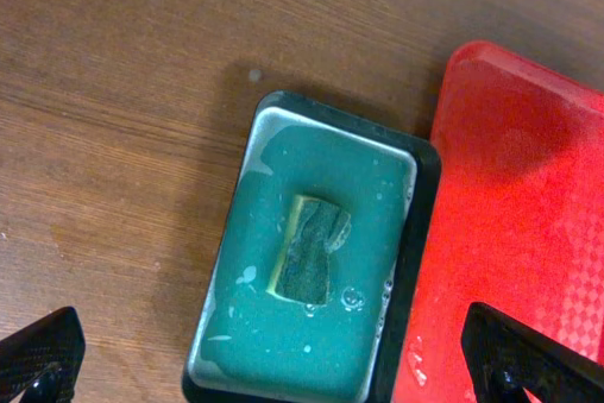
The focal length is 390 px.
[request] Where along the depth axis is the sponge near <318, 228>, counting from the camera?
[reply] 358 millimetres
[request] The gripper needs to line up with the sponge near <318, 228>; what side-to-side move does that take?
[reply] right: 39 millimetres
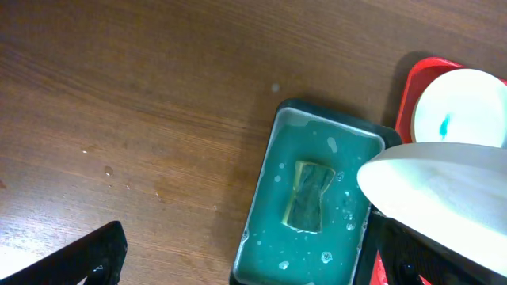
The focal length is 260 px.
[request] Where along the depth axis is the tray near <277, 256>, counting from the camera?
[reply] 364 millimetres
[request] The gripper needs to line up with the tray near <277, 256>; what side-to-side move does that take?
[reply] right: 34 millimetres
